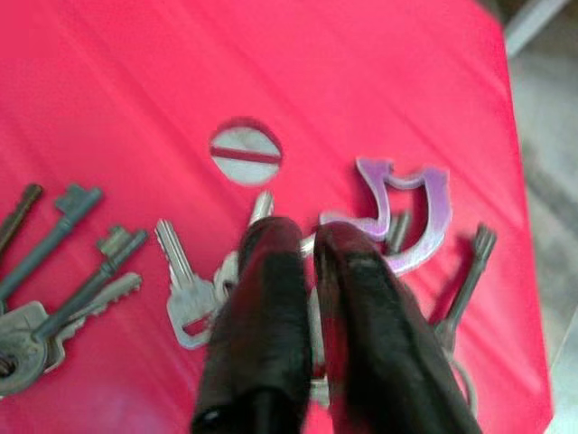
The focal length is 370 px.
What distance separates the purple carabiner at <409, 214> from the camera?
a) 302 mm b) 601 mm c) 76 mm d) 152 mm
d) 152 mm
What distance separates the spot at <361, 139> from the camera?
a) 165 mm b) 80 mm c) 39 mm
a) 165 mm
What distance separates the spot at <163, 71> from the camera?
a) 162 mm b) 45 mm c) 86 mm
a) 162 mm
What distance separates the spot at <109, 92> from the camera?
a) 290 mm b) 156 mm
b) 156 mm
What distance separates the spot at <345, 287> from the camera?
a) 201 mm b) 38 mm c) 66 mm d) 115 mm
c) 66 mm
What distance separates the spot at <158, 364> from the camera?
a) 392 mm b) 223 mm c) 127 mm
c) 127 mm
